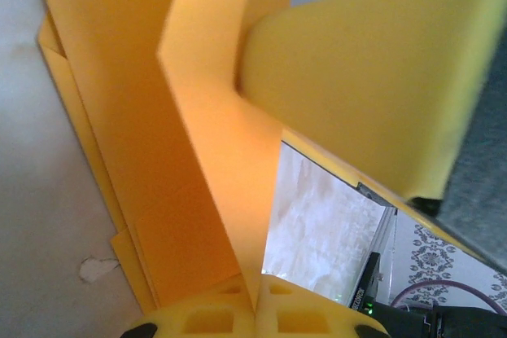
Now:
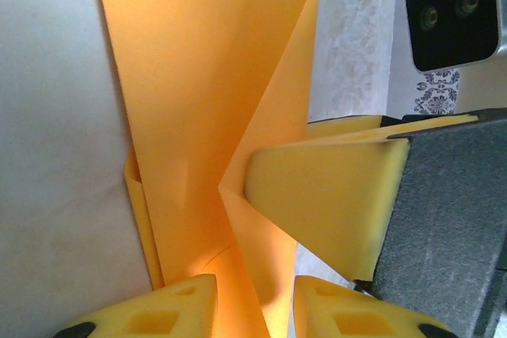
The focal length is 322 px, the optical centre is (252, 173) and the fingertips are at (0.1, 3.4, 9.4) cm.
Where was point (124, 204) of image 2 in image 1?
[44, 77]
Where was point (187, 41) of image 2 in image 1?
out of view
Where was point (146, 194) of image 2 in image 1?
[77, 78]
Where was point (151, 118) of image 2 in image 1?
out of view
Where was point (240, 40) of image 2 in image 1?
out of view
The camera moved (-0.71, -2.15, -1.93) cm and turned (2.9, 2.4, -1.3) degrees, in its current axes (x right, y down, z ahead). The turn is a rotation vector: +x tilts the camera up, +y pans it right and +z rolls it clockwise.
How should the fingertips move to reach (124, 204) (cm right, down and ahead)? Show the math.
Match in image 1: (44, 77)
Lens distortion: small
With the camera's turn undone = (44, 77) rotated by (-2.9, -2.4, 1.3) degrees = (30, 87)
Disparity in y = 87 - 204 = -117 px
Pixels from centre = 87 - 173 = -86 px
Depth = (focal length × move down - pixels from centre × move ahead) / disparity = (322 × (-2.15) - (-86) × (-1.93)) / (-117) = (-692.3 - 165.98) / (-117) = -858.28 / (-117) = 7.3 cm
Right of the camera = (x - centre x) × depth / focal length = (124 - 252) × 7.3 / 322 = -2.9 cm
Down from the camera = (y - centre y) × depth / focal length = (204 - 173) × 7.3 / 322 = 0.7 cm
Offset = (right, down, depth) - fingertips = (-2.9, 0.7, 7.3) - (0.1, 3.4, 9.4) = (-3.0, -2.7, -2.1) cm
Is that point where the fingertips would close? no
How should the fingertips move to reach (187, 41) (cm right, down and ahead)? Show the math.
Match in image 1: out of view, so can't triangulate
Estimated depth ≈ 8.6 cm
Right of the camera = (x - centre x) × depth / focal length = (187 - 252) × 8.6 / 322 = -1.7 cm
Down from the camera = (y - centre y) × depth / focal length = (41 - 173) × 8.6 / 322 = -3.5 cm
Offset = (right, down, depth) - fingertips = (-1.7, -3.5, 8.6) - (0.1, 3.4, 9.4) = (-1.8, -6.9, -0.8) cm
Is that point where the fingertips would close? no
